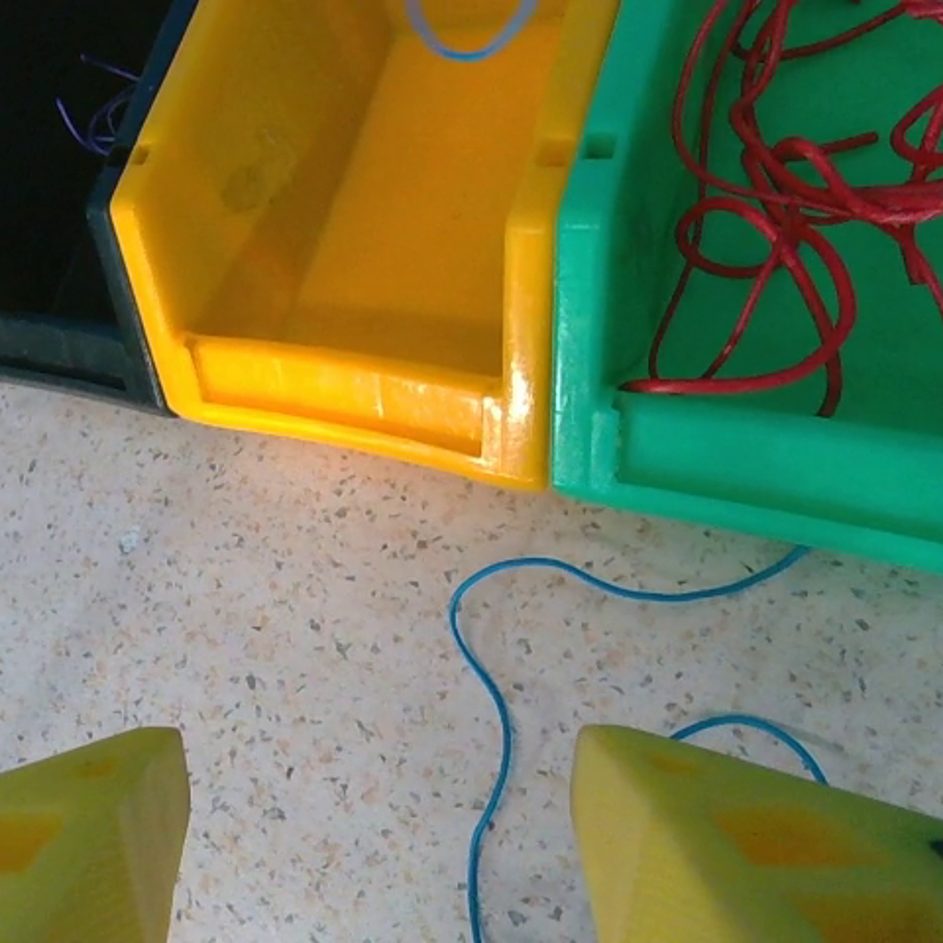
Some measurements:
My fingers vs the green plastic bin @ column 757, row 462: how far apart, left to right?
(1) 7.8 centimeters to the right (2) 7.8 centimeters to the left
(1)
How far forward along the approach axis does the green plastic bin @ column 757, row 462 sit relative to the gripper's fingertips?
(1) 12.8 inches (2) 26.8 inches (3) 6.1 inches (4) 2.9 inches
(4)
